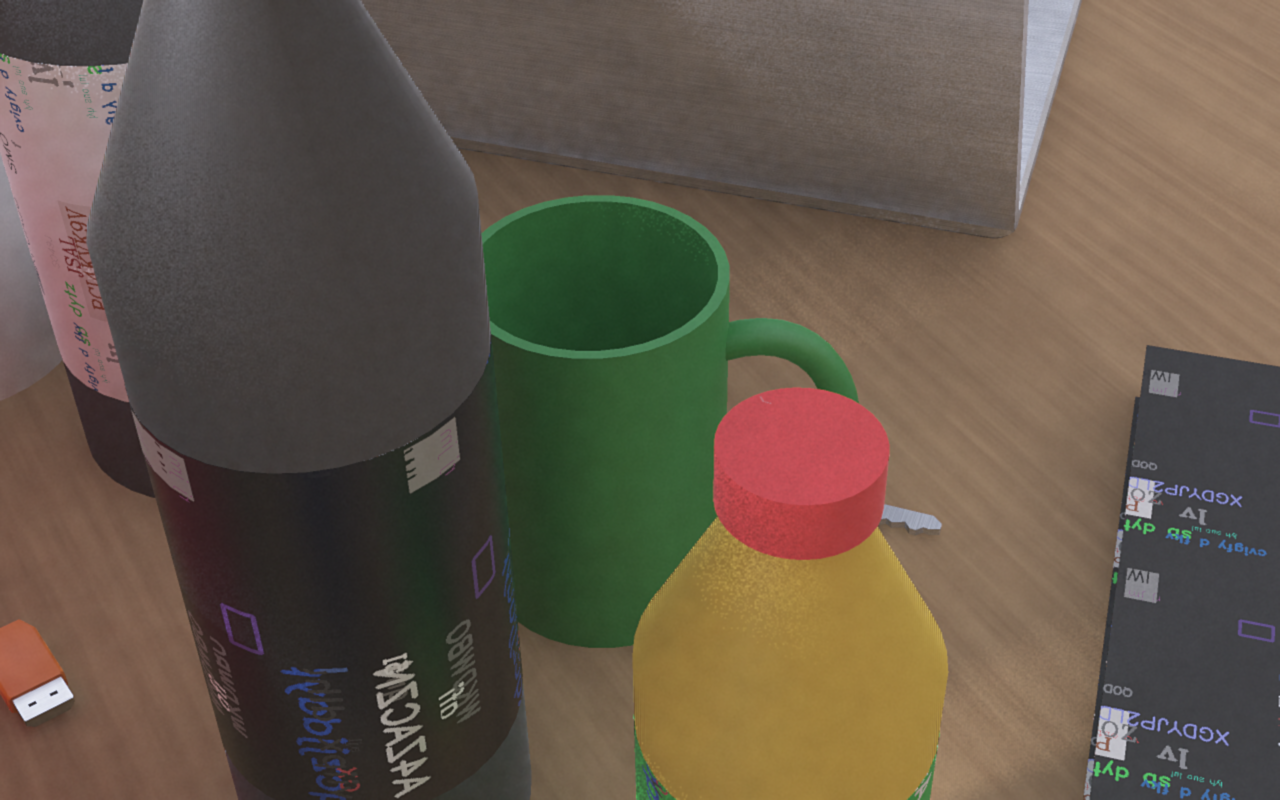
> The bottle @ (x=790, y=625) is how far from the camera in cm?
About 30.7 centimeters.
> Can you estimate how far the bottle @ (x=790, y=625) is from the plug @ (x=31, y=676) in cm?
About 27.0 centimeters.
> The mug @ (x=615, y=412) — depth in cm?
About 44.5 centimeters.
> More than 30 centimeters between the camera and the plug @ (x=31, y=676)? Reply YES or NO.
YES.
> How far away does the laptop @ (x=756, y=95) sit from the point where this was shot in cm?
About 59.1 centimeters.
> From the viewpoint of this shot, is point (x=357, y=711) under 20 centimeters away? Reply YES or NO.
NO.
